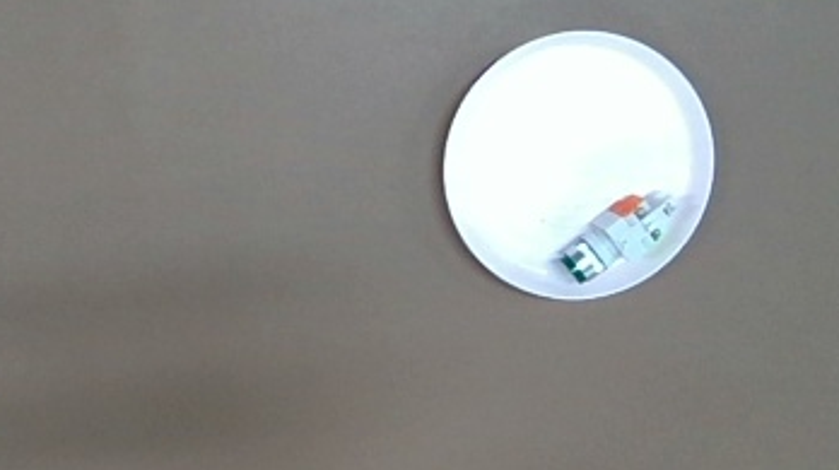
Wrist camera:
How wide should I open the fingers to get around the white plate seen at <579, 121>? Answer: Approximately 18.4cm.
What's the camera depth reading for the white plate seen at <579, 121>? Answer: It's 64.6cm away.
